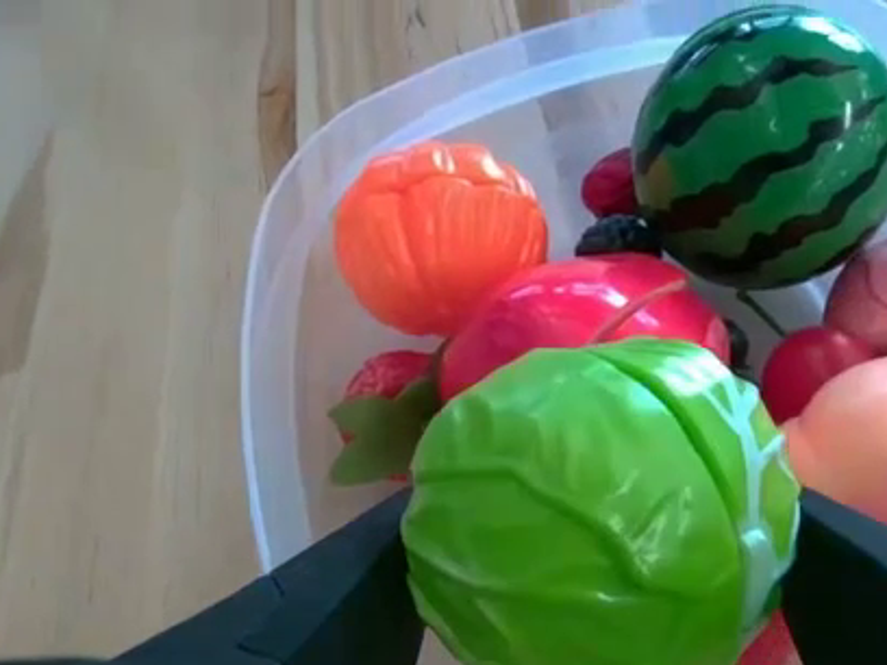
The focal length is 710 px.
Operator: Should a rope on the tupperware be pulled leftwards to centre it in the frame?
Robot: no
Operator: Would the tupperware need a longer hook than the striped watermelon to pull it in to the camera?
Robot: yes
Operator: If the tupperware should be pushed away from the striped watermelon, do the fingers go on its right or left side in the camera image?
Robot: right
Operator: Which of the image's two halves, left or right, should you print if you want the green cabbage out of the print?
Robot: left
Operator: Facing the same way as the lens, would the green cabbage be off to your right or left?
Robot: right
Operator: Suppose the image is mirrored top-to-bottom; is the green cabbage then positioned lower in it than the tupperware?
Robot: no
